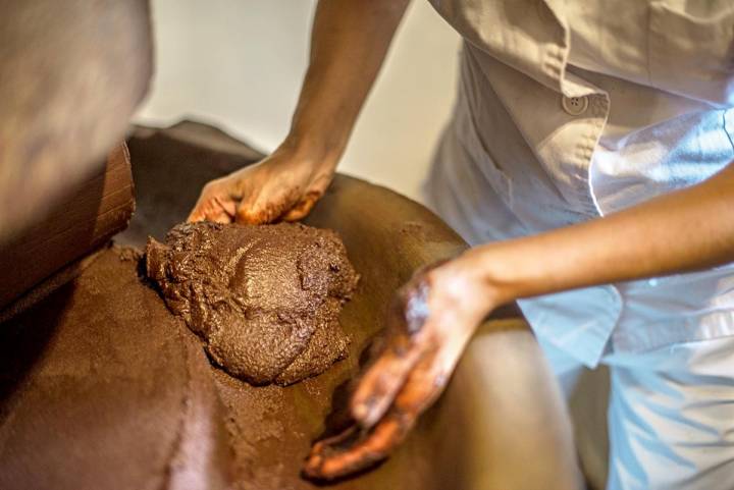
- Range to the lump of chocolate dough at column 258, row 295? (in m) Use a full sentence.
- From the look of it, the lump of chocolate dough at column 258, row 295 is 0.921 m from the camera.
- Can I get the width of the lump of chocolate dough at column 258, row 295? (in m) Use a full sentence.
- In reality, the lump of chocolate dough at column 258, row 295 is 0.185 m wide.
